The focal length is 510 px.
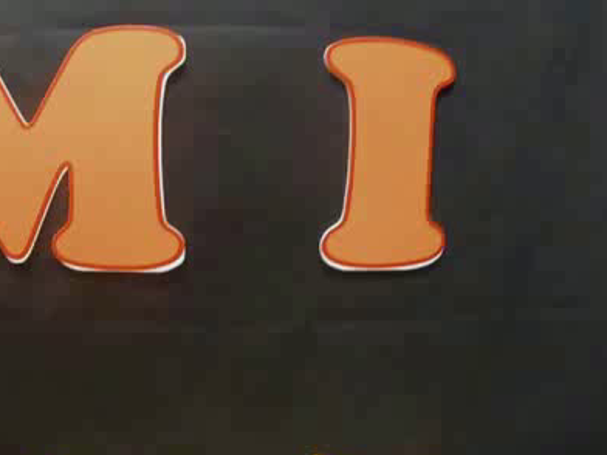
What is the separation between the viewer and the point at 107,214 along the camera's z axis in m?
0.51

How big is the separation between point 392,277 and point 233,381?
0.24 m

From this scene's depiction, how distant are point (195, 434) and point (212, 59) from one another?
528 mm

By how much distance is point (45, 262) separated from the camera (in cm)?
50.7

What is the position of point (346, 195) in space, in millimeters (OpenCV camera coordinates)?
(50, -41, 571)

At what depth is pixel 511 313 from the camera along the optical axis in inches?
25.74

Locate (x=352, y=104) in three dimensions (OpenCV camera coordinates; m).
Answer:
(0.061, -0.157, 0.554)

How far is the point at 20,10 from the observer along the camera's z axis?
1.481ft

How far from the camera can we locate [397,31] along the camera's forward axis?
55.3cm

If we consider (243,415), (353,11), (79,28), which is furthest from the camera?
(243,415)

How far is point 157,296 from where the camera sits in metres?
0.54

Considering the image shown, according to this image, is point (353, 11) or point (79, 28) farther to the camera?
point (353, 11)

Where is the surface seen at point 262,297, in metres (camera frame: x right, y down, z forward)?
(-0.046, 0.092, 0.572)

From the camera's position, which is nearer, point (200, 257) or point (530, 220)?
point (200, 257)

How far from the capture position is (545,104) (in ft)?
2.01

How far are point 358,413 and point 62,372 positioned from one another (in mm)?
398

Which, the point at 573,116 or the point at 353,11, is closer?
the point at 353,11

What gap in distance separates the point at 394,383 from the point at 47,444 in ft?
1.60

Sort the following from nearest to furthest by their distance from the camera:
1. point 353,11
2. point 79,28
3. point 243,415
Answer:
point 79,28 → point 353,11 → point 243,415

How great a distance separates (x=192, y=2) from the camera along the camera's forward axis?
49.6 cm

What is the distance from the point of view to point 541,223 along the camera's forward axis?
2.098 feet

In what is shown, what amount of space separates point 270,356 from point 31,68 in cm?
47.7

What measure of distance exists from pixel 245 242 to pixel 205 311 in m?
0.10
